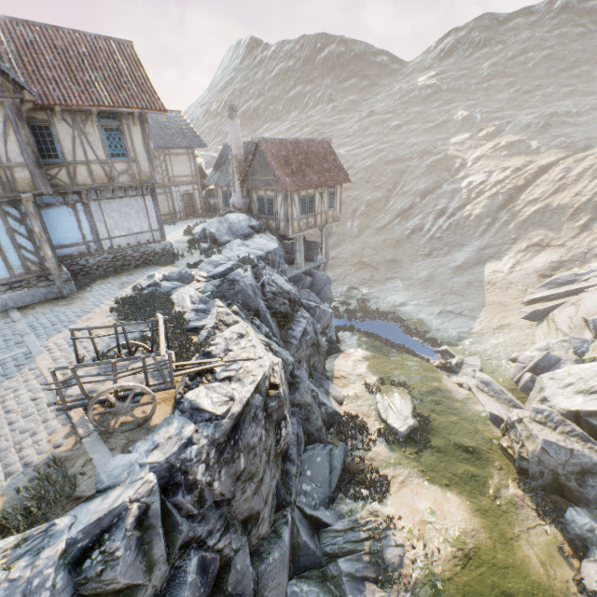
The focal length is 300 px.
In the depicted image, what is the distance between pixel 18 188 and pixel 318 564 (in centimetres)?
1636

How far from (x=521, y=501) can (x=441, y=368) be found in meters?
9.75

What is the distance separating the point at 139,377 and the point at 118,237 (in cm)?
1087

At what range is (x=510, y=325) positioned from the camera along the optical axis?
2525cm

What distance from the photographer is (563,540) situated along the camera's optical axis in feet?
37.2

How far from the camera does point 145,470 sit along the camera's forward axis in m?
5.25

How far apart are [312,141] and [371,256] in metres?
19.4

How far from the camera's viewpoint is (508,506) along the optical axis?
40.7 feet

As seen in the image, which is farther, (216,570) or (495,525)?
(495,525)

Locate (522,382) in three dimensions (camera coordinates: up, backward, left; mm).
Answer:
(-5497, -19438, -14608)

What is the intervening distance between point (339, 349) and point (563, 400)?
12.9 meters

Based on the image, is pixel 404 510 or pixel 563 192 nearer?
pixel 404 510

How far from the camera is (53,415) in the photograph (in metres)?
6.68

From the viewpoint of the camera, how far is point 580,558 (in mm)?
10914

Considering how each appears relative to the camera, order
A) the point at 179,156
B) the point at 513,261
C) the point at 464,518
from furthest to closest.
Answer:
the point at 513,261 > the point at 179,156 > the point at 464,518

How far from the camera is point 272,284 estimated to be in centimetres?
1528

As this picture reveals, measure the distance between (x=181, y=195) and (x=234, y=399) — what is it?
24502 millimetres

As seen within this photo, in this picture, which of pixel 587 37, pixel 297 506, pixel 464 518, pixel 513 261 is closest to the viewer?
pixel 297 506

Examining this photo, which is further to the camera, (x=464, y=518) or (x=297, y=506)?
(x=464, y=518)

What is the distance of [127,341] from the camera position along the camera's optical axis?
7039 millimetres

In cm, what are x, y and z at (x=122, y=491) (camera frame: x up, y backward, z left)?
(-321, -498, 293)

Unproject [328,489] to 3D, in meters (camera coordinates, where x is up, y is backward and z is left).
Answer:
(-7.56, -11.84, -1.20)

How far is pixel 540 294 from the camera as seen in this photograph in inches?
1048
